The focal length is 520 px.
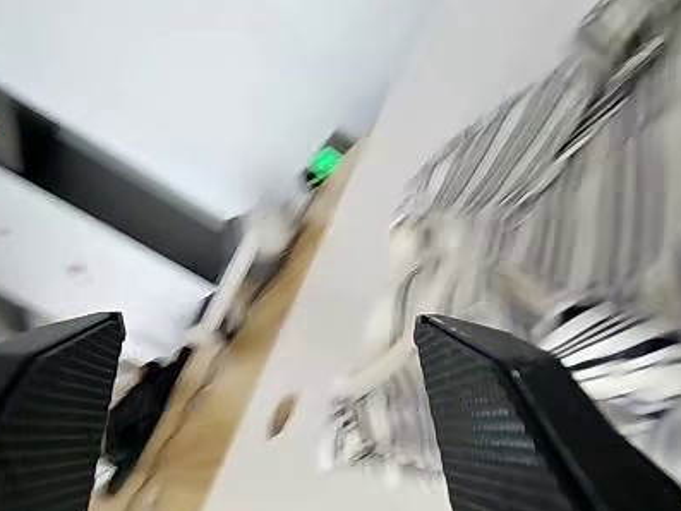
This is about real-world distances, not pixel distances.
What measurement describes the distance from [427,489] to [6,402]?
21.3 cm

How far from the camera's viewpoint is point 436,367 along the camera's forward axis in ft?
0.311

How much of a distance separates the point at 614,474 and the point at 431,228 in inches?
11.65

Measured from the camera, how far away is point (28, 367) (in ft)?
0.214

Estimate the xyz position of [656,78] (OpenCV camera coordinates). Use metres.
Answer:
(0.143, -0.080, 0.266)

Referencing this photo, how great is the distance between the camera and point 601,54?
1.028 ft

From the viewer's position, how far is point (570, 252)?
0.241 meters

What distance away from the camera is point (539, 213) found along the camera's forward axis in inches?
10.71

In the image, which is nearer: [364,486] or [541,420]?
[541,420]

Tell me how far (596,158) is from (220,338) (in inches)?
27.87

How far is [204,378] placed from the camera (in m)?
0.895

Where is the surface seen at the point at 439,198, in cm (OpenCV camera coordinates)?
(6.5, -3.8, 36.1)

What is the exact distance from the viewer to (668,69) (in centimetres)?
26.2

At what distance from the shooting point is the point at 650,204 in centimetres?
22.1

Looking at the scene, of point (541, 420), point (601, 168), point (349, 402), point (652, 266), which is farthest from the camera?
point (349, 402)

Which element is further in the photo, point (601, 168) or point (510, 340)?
point (601, 168)

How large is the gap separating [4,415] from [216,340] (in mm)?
822

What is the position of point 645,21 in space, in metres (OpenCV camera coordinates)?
(0.155, -0.119, 0.298)

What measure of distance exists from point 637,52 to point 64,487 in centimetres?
31.8

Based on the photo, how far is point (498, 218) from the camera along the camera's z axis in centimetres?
29.4

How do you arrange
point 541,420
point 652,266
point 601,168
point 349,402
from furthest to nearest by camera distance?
point 349,402 > point 601,168 > point 652,266 > point 541,420

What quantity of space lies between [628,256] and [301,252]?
1.850 feet

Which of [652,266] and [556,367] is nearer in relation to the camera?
[556,367]
